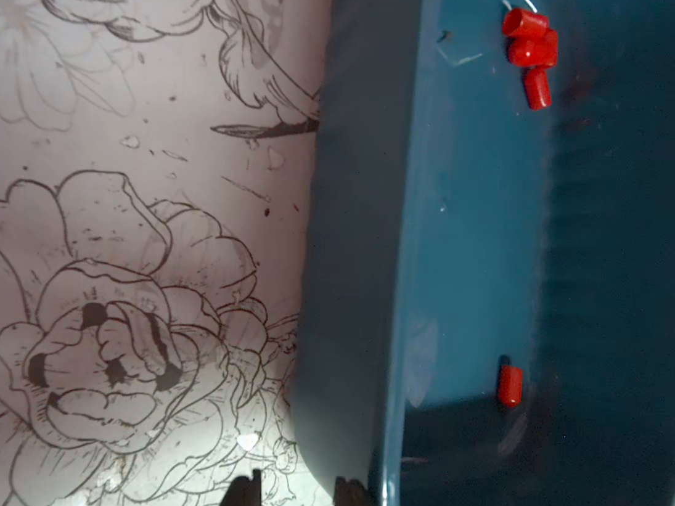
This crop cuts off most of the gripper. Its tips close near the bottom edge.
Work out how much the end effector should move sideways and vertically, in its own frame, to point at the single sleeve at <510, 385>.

10.2 cm right; 4.9 cm down

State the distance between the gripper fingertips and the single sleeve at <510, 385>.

14.5 cm

